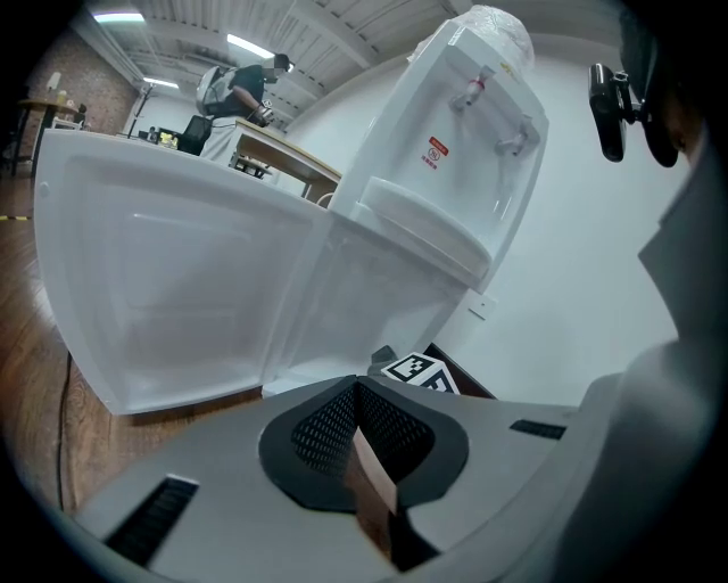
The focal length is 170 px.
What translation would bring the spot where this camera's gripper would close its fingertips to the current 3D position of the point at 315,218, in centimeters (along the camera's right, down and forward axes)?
(-6.0, -13.2, 7.1)

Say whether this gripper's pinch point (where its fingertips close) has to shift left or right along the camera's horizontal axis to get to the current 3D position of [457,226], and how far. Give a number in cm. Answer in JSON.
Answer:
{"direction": "right", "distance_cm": 10.0}

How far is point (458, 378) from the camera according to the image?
2.100ft

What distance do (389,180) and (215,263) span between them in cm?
22.6

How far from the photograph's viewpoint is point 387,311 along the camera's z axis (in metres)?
0.335

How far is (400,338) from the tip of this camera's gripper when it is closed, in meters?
0.256

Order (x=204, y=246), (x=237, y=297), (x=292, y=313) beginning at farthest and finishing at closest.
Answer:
(x=292, y=313) > (x=237, y=297) > (x=204, y=246)

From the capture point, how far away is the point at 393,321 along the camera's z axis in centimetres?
34.6

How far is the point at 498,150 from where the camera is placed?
0.641 ft

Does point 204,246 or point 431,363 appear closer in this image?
point 204,246

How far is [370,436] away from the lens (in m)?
0.085

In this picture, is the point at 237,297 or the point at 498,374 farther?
the point at 498,374

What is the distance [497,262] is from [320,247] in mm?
282

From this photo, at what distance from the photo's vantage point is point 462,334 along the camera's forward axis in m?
0.668

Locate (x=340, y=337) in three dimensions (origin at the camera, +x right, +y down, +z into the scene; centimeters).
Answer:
(-4.5, 10.5, 35.5)

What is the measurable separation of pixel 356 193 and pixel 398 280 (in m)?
0.161

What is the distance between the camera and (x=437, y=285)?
0.932 feet

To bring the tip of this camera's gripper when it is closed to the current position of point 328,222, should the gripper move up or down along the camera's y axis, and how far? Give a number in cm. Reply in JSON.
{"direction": "up", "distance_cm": 13.1}

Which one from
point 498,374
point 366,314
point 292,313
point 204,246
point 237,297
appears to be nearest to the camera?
point 204,246

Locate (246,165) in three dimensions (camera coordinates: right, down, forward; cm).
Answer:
(-157.3, -166.9, 177.9)

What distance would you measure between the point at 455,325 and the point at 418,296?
0.519 metres

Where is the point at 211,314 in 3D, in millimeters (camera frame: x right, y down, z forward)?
(-190, 34, 174)

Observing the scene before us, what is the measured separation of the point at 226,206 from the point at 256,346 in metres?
0.204

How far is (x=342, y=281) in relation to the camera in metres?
0.278

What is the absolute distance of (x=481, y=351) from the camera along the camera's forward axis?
603 mm

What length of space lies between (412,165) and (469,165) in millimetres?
99
